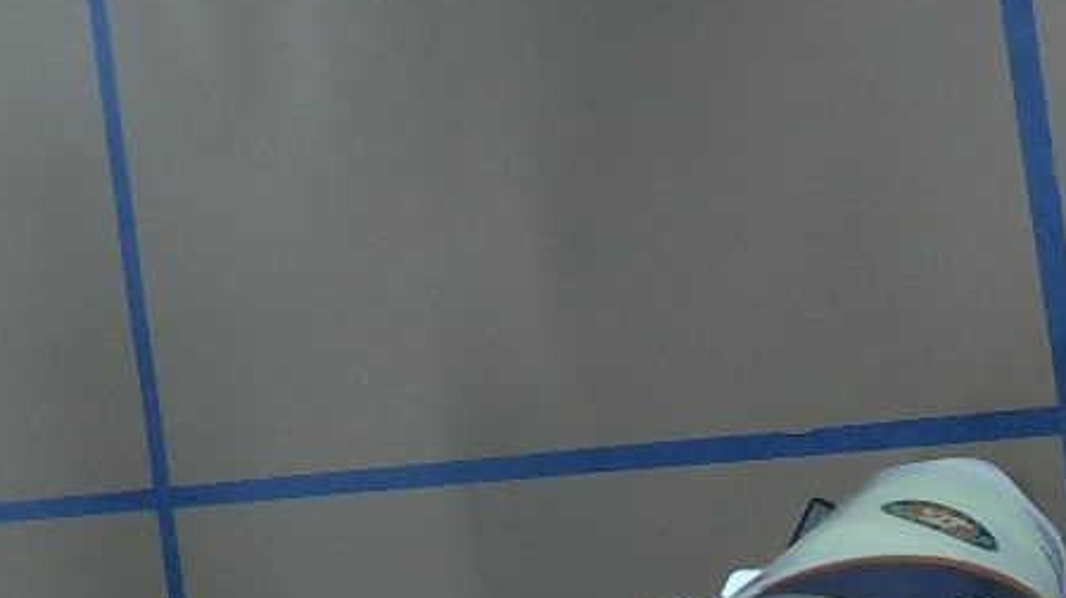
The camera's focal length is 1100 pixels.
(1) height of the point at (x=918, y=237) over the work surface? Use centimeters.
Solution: 0.0 centimeters
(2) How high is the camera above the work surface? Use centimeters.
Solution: 39.3 centimeters
